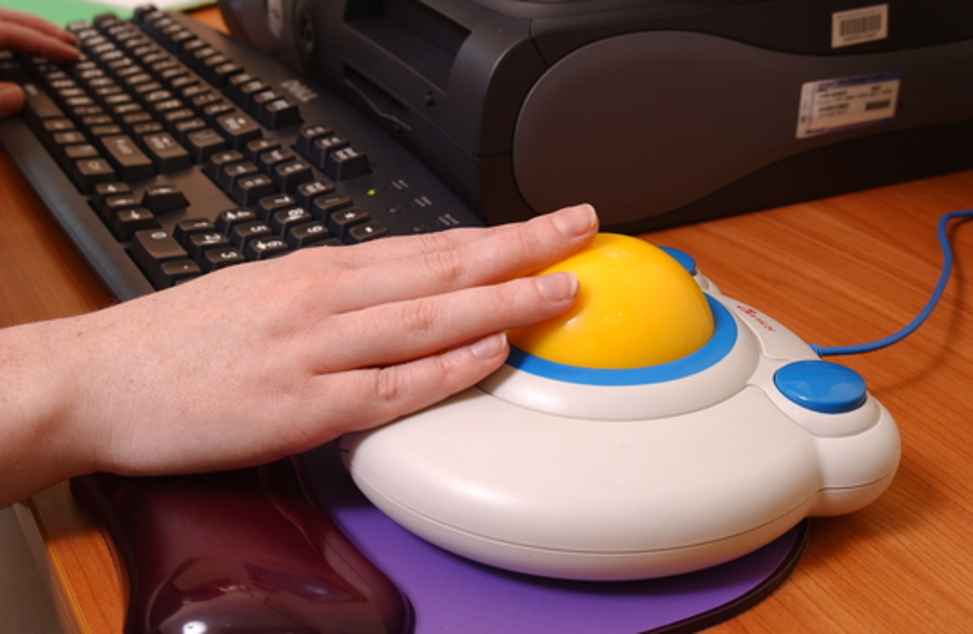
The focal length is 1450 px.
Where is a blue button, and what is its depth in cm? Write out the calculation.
Position in the image: (821, 386)
Edge pixels: (774, 375), (865, 395)
Span in pixels = sqrt((865 - 774)^2 + (395 - 375)^2) = 93 px
Real span: about 3.1 cm
Distance from the camera = focal length * real span / span in pixels = 1450 * 3.1 / 93 = 48.3 cm
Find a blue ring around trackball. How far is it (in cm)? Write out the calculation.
Position in the image: (645, 372)
Edge pixels: (508, 365), (734, 345)
Span in pixels = sqrt((734 - 508)^2 + (365 - 345)^2) = 227 px
Real span: about 7.7 cm
Distance from the camera = focal length * real span / span in pixels = 1450 * 7.7 / 227 = 49.2 cm
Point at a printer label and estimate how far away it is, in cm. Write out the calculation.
Position in the image: (847, 104)
Edge pixels: (798, 116), (897, 89)
Span in pixels = sqrt((897 - 798)^2 + (116 - 89)^2) = 103 px
Real span: about 4.9 cm
Distance from the camera = focal length * real span / span in pixels = 1450 * 4.9 / 103 = 69.0 cm
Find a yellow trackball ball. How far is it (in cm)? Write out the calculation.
Position in the image: (622, 310)
Edge pixels: (508, 334), (702, 292)
Span in pixels = sqrt((702 - 508)^2 + (334 - 292)^2) = 198 px
Real span: about 6.8 cm
Distance from the camera = focal length * real span / span in pixels = 1450 * 6.8 / 198 = 49.8 cm
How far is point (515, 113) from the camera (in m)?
0.624
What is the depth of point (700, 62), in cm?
65.0
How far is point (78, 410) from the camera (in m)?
0.490
